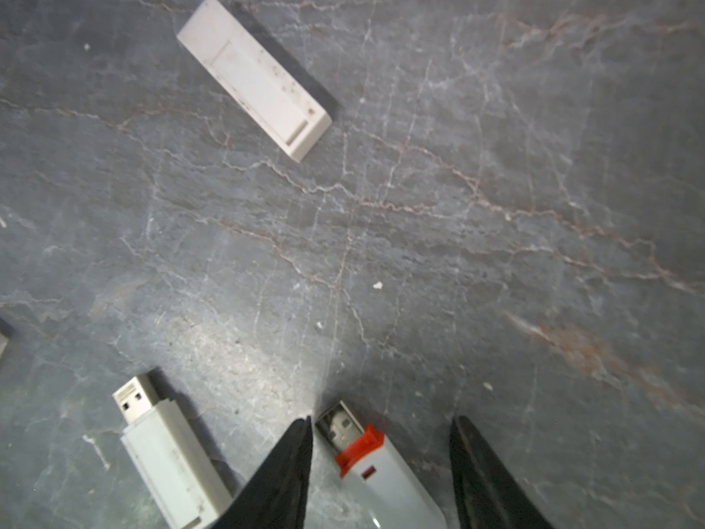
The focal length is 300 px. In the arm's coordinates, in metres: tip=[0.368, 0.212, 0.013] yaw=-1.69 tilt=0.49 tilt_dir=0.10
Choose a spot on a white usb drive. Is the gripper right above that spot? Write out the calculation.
White usb drive: pixel (167, 454)
Where the gripper would land: (382, 431)
Error right in the picture ≈ -0.073 m
Error up in the picture ≈ -0.011 m
Picture right, in the arm's axes = (cos(yaw), sin(yaw)) = (cos(-1.69), sin(-1.69)) = (-0.119, -0.993)
Picture up, in the arm's axes = (-sin(yaw), cos(yaw)) = (0.993, -0.119)
Move = error right * picture right + error up * picture up = -0.073 * (-0.119, -0.993) + (-0.011) * (0.993, -0.119) = (-0.002, 0.074) m
New position = tip + move = (0.368, 0.212) + (-0.002, 0.074) = (0.366, 0.286) m
Length of the move = sqrt((-0.002)^2 + 0.074^2) = 0.074 m
Lined up (within 0.02 m)? 0.074 >= 0.02, so no
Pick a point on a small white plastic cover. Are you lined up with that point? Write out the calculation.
Small white plastic cover: pixel (235, 57)
Where the gripper would land: (382, 431)
Error right in the picture ≈ -0.049 m
Error up in the picture ≈ 0.113 m
Picture right, in the arm's axes = (cos(yaw), sin(yaw)) = (cos(-1.69), sin(-1.69)) = (-0.119, -0.993)
Picture up, in the arm's axes = (-sin(yaw), cos(yaw)) = (0.993, -0.119)
Move = error right * picture right + error up * picture up = -0.049 * (-0.119, -0.993) + 0.113 * (0.993, -0.119) = (0.118, 0.035) m
New position = tip + move = (0.368, 0.212) + (0.118, 0.035) = (0.486, 0.247) m
Length of the move = sqrt(0.118^2 + 0.035^2) = 0.123 m
Lined up (within 0.02 m)? 0.123 >= 0.02, so no
